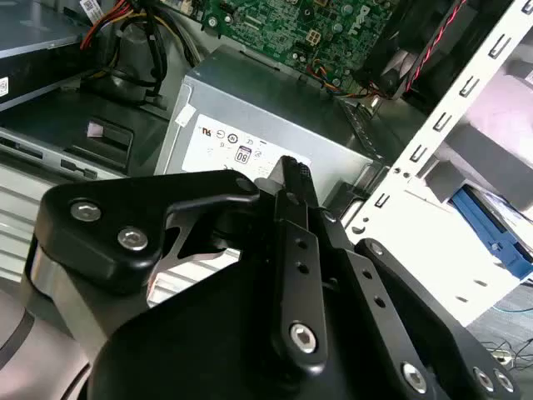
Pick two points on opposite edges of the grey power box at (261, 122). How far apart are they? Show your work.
Real size ≈ 13.2 cm
Endpoints: (175, 107), (360, 140)
Apparent size = √((360 − 175)² + (140 − 107)²) = 188 px
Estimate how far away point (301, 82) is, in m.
0.34
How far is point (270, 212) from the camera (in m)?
0.12
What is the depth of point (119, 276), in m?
0.07
